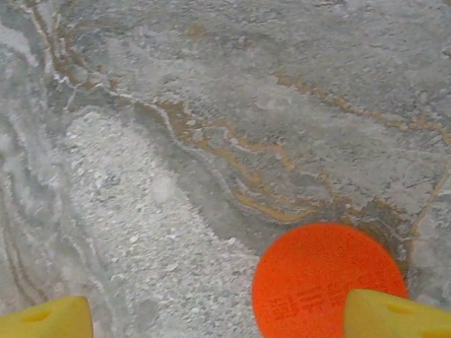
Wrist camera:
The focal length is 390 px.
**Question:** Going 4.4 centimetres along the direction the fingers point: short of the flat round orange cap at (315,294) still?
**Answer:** no

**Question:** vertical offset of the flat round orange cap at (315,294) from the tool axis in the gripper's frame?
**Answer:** 2.1 centimetres down

